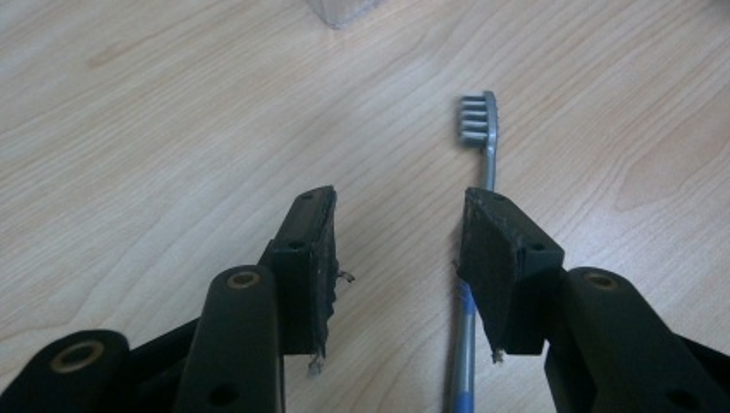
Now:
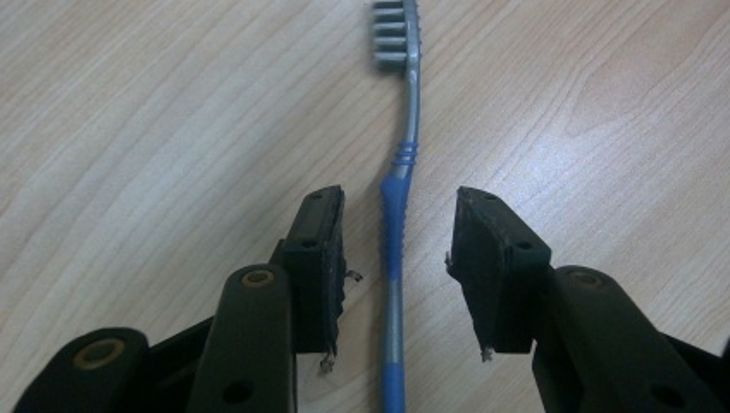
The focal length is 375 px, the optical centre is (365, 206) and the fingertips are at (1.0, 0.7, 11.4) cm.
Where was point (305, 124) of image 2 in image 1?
[400, 181]
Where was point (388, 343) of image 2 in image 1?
[460, 374]
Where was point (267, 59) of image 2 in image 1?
[375, 130]
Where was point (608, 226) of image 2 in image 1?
[658, 291]
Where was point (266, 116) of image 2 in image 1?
[370, 171]
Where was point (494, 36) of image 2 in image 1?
[554, 128]
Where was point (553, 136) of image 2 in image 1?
[604, 210]
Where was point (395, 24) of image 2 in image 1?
[479, 112]
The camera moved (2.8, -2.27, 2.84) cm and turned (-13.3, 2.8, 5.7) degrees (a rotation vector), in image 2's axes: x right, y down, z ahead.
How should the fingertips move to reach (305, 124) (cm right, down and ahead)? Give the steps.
In image 1: (400, 181)
Lens distortion: small
Corrected for the turn = (400, 181) rotated by (13.3, -2.8, -5.7) degrees = (375, 88)
Disparity in x = 375 - 305 = 70 px
Pixels from centre = 375 - 365 = 10 px
Depth = (focal length × move right - pixels from centre × move ahead) / disparity = (375 × 2.8 - 10 × 2.84) / 70 = (1050 - 28.4) / 70 = 1021.6 / 70 = 14.6 cm
Right of the camera = (x - centre x) × depth / focal length = (305 - 365) × 14.6 / 375 = -2.3 cm
Down from the camera = (y - centre y) × depth / focal length = (124 - 206) × 14.6 / 375 = -3.2 cm
Offset = (right, down, depth) - fingertips = (-2.3, -3.2, 14.6) - (1.0, 0.7, 11.4) = (-3.3, -3.9, 3.2) cm
Between the fingers? no
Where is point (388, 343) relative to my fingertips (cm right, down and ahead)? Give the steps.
In image 1: (460, 374)
Lens distortion: small
Corrected for the turn = (460, 374) rotated by (13.3, -2.8, -5.7) degrees = (446, 268)
Disparity in y = 268 - 343 = -75 px
Pixels from centre = 268 - 206 = 62 px
Depth = (focal length × move down - pixels from centre × move ahead) / disparity = (375 × (-2.27) - 62 × 2.84) / (-75) = (-851.25 - 176.08) / (-75) = -1027.33 / (-75) = 13.7 cm
Right of the camera = (x - centre x) × depth / focal length = (388 - 365) × 13.7 / 375 = 0.8 cm
Down from the camera = (y - centre y) × depth / focal length = (343 - 206) × 13.7 / 375 = 5.0 cm
Offset = (right, down, depth) - fingertips = (0.8, 5.0, 13.7) - (1.0, 0.7, 11.4) = (-0.2, 4.3, 2.3) cm
Between the fingers? no
